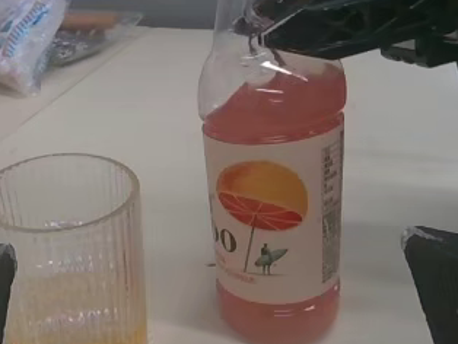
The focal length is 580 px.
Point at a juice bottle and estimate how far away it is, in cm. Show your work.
Position in the image: (272, 104)
Edges: (204, 123), (342, 123)
Size in pixels = 342 - 204 = 138 px
Real size: about 5.7 cm
Depth = focal length * real size / size in pixels = 580 * 5.7 / 138 = 24.0 cm
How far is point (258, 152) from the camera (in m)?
0.237
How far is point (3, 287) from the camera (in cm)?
9.4
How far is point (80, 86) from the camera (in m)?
0.621
